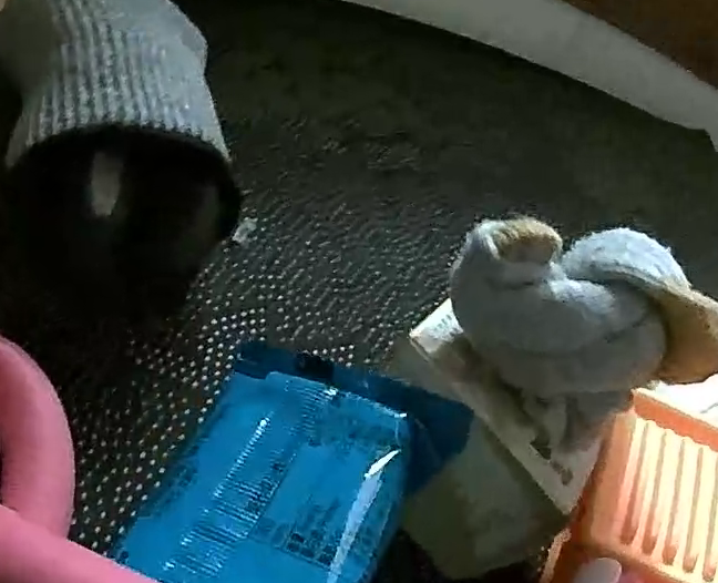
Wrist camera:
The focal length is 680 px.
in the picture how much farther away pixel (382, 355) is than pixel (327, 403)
Approximately 0.057 m.
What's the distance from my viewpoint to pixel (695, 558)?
Looks like 0.126 m.
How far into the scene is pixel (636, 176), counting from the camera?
Depth: 0.379 m.
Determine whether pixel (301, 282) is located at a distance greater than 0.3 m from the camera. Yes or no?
no
